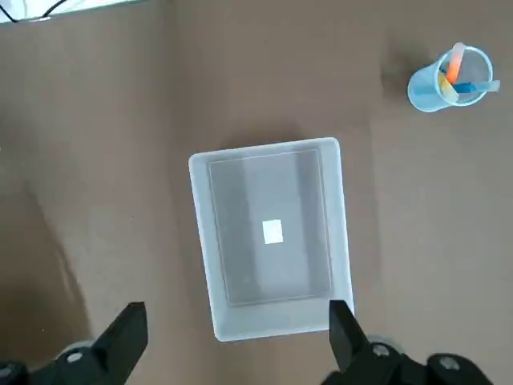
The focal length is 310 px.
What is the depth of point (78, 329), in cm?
63.4
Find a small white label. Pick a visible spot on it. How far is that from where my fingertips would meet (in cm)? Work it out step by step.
Where the fingertips would meet: at (240, 302), depth ~ 15.6 cm
Small white label: at (273, 236), depth ~ 60.5 cm
Forward = object depth - fingertip depth = 60.5 - 15.6 = 44.9 cm
Right of the fingertips ~ 4.0 cm
Down from the fingertips ~ 2.8 cm
Straight-line distance = sqrt(forward**2 + right**2 + down**2) = sqrt(44.9**2 + 4.0**2 + 2.8**2) = 45.2 cm
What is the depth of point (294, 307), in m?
0.593
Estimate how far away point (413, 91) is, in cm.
55.3
